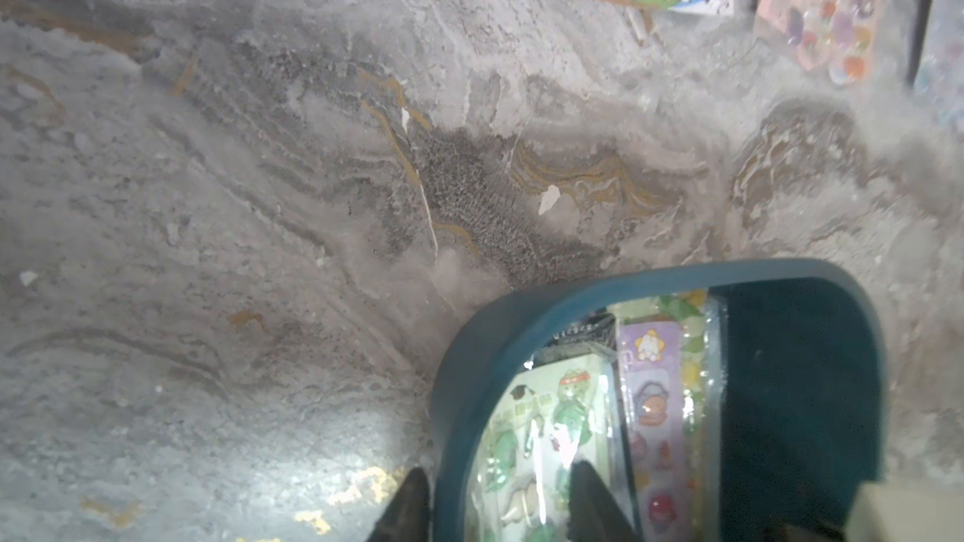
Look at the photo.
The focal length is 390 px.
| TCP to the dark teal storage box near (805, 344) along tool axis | 6.8 cm |
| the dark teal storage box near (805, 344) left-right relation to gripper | right |
